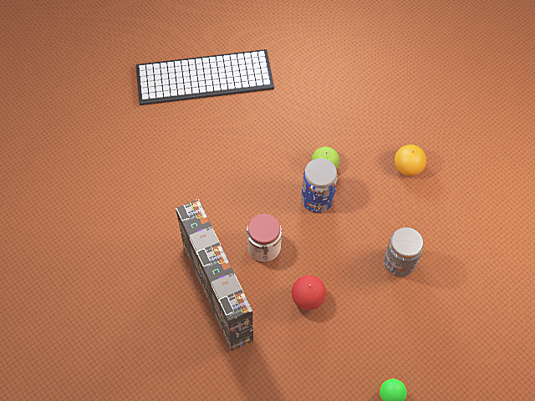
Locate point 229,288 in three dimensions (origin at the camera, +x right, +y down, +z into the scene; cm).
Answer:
(-7.8, 18.1, 160.9)

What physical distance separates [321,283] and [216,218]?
1.051ft

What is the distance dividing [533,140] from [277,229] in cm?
74.0

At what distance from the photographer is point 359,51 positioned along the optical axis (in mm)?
2156

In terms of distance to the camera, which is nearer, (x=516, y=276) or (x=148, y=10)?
(x=516, y=276)

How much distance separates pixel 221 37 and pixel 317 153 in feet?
1.599

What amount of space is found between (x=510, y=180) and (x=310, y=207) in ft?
1.684

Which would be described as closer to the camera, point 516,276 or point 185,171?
point 516,276

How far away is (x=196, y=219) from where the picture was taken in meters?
1.685

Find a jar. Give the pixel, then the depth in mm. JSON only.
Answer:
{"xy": [318, 185], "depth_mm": 1800}

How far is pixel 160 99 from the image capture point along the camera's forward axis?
205.8 cm

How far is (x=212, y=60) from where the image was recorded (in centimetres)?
211.6

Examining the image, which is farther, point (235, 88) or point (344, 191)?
point (235, 88)

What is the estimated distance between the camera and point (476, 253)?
6.125ft

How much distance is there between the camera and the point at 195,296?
5.941 feet

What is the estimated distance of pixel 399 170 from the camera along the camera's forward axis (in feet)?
6.351

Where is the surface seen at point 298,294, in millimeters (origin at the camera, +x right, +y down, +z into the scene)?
(70, 210, 1747)

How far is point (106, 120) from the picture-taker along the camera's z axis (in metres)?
2.042
